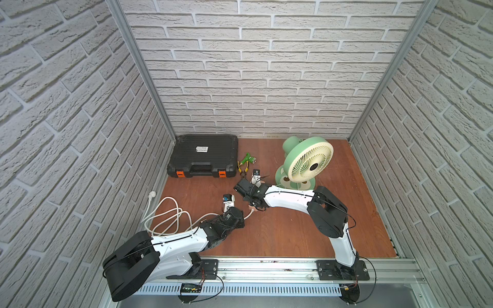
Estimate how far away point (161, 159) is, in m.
1.118
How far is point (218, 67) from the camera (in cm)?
90.6
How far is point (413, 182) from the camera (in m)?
0.779
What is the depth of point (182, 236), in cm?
54.2
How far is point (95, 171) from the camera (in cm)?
64.3
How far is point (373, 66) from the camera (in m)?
0.902
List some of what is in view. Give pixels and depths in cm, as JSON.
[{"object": "black plastic tool case", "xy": [195, 155], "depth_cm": 106.2}, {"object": "green spray nozzle", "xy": [248, 157], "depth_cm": 109.4}]
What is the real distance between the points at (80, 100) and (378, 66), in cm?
121.5
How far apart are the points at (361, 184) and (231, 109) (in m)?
0.844
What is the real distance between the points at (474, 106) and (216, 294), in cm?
105.8
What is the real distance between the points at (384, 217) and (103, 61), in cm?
140.5
